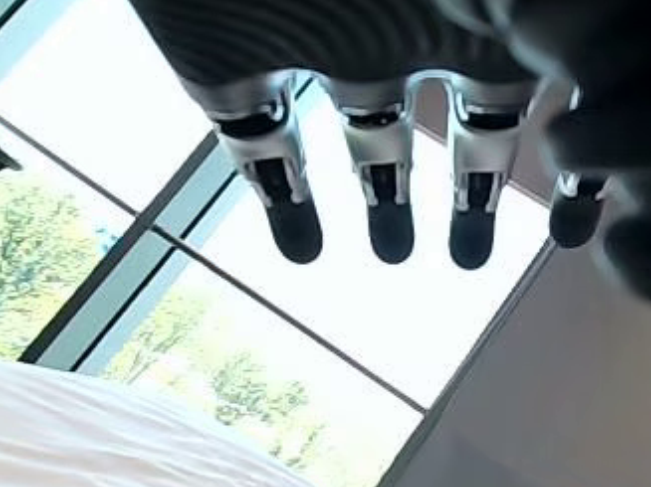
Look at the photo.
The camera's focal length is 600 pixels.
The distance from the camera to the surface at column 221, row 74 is 4.4 inches.
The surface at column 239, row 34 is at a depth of 3.9 inches.
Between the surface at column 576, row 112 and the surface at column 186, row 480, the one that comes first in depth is the surface at column 576, row 112.
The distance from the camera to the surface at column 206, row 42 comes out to 4.1 inches.
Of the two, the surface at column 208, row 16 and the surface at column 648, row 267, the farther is the surface at column 208, row 16.
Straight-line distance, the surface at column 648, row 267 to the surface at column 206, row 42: 3.0 inches.
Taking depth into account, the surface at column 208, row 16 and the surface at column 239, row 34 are 0.2 inches apart.
